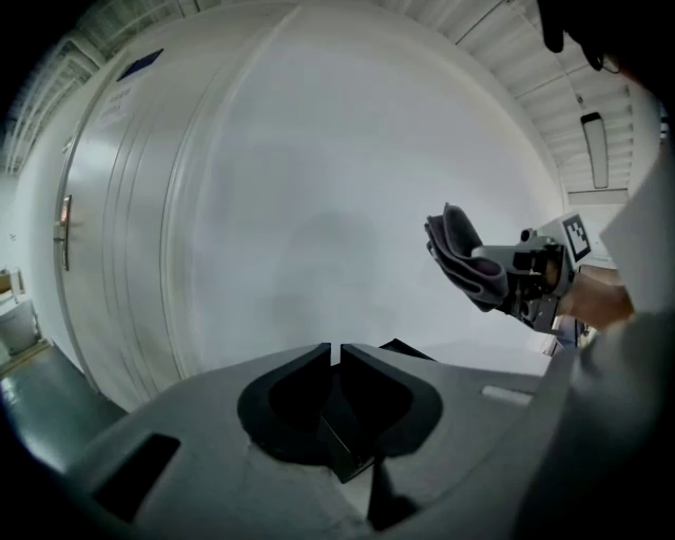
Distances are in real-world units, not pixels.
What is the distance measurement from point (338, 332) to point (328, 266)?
17.4 centimetres

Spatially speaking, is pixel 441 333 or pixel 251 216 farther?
pixel 441 333

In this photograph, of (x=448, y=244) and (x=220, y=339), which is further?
(x=220, y=339)

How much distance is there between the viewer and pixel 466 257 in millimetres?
144

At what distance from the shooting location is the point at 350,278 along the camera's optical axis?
0.37 metres

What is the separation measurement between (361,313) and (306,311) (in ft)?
0.46

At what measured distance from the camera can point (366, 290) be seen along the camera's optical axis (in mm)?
389

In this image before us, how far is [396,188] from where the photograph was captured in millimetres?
355

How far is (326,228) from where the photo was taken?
33.8cm

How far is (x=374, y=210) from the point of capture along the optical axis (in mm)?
353

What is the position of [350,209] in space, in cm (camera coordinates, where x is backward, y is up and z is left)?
(-34.2, 13.0, -2.9)

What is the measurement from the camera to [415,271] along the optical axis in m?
0.41

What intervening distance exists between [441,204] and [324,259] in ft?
1.19

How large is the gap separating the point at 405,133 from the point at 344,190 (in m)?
0.26

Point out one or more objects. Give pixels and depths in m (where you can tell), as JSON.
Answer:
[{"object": "box", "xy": [406, 349]}, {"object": "cloth", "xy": [464, 254], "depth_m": 0.149}]

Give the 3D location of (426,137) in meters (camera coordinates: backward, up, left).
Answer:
(-0.351, 0.379, -0.259)

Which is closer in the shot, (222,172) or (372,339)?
(222,172)

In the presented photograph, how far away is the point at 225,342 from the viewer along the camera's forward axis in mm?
329
